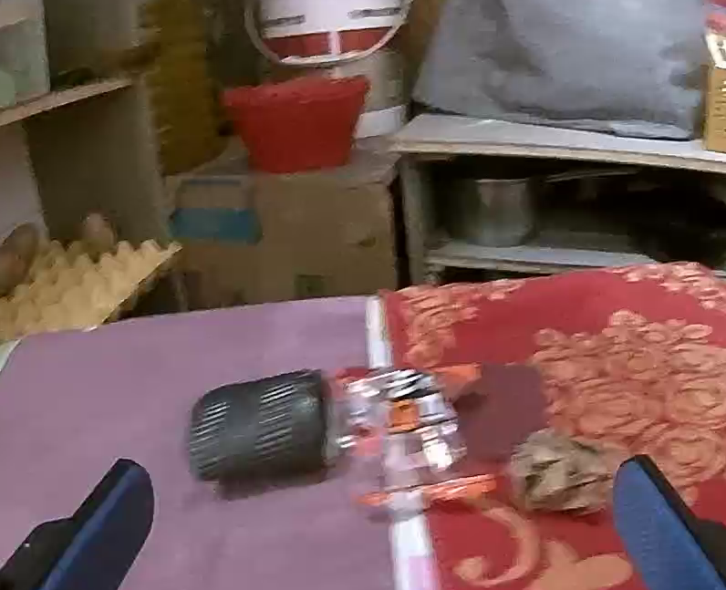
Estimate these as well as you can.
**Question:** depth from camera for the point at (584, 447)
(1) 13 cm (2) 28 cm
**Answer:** 2

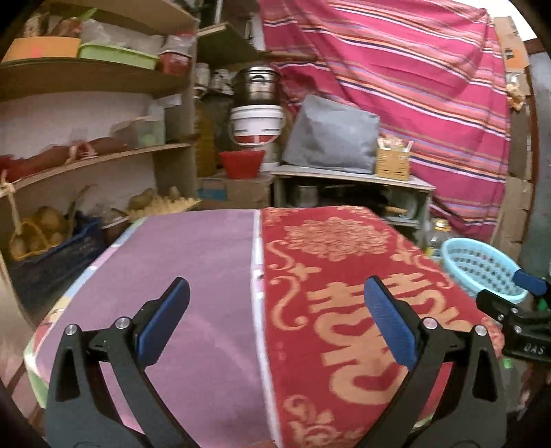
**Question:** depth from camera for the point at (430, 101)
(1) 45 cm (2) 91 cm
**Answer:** 2

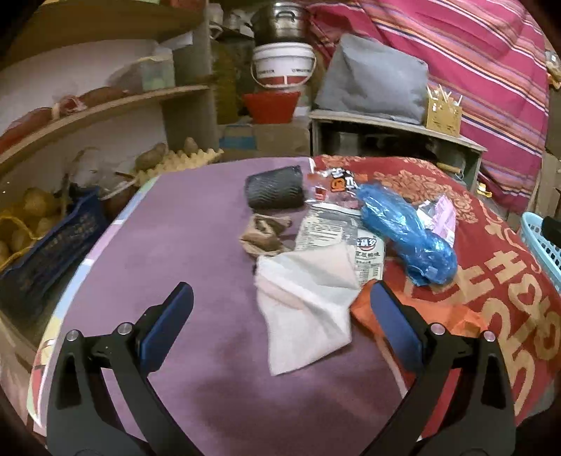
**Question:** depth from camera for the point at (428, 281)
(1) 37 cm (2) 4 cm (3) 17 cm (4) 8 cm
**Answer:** 3

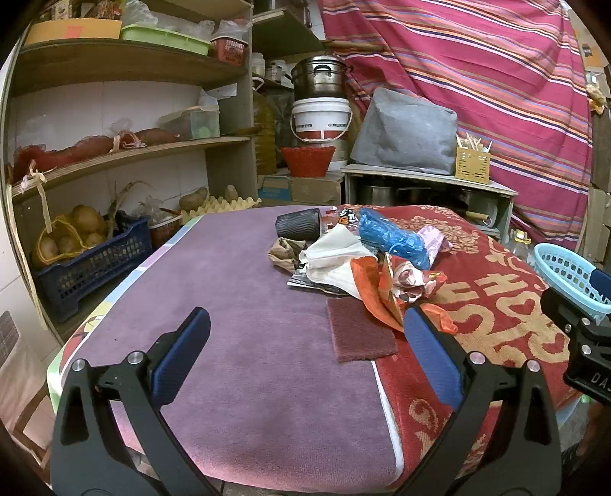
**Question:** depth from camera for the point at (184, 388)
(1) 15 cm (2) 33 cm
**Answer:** 1

